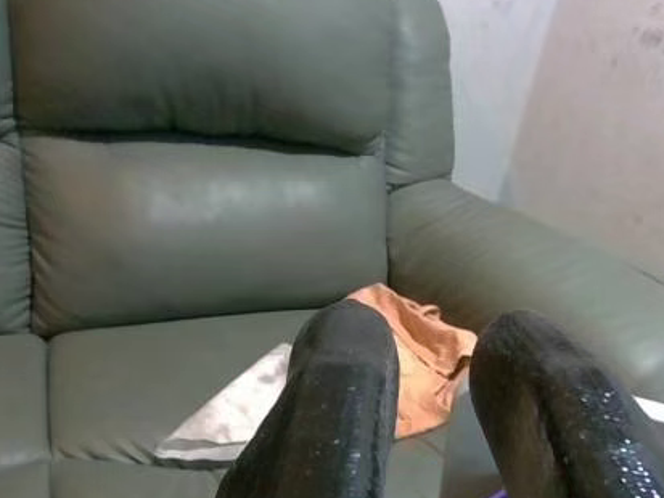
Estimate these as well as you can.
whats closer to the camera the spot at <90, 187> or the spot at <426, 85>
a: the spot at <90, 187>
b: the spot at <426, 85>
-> a
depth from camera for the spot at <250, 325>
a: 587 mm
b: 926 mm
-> b
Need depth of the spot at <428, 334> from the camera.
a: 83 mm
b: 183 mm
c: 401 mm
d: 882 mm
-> d
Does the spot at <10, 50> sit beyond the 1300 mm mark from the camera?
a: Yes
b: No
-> b
